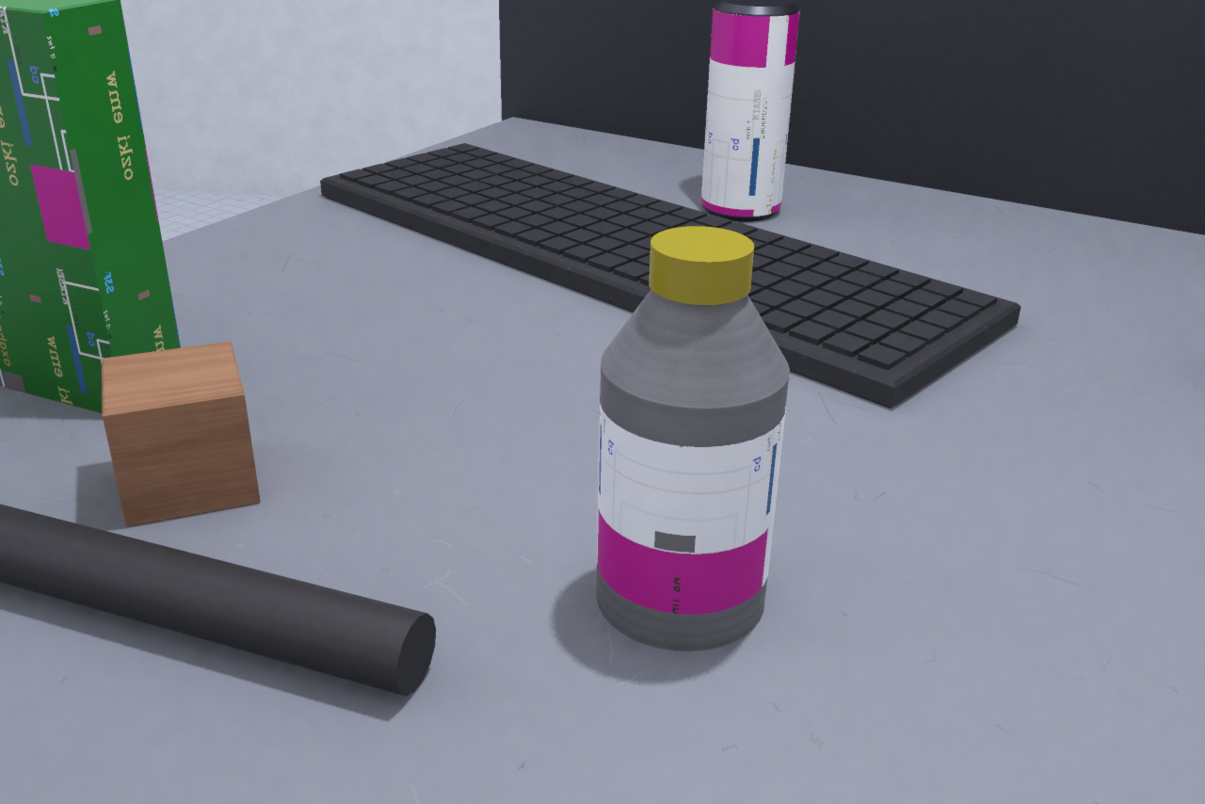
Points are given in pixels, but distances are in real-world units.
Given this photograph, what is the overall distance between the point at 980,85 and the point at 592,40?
0.306 metres

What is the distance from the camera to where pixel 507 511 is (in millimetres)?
431

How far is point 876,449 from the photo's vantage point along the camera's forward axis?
478mm

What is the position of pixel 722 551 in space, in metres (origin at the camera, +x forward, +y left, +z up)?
(0.345, -0.037, -0.046)

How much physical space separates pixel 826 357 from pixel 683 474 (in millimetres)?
214

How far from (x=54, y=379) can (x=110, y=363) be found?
3.38 inches

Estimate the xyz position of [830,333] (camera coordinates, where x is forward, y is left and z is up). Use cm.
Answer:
(54.2, -11.0, 3.3)

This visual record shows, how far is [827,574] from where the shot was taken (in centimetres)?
39.9

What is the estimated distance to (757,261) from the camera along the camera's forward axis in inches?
24.61

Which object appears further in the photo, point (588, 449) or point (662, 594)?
point (588, 449)

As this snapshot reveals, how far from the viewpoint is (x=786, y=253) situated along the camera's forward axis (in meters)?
0.636

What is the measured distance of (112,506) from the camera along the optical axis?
42.9cm

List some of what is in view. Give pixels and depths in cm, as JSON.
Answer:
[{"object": "can", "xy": [748, 107], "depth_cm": 69.8}, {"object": "keyboard", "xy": [607, 254], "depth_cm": 63.0}]

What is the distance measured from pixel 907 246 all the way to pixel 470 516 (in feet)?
1.278

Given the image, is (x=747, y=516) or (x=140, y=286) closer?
(x=747, y=516)

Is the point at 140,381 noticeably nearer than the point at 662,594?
No

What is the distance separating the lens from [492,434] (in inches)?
19.02

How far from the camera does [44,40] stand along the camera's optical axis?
41.4cm
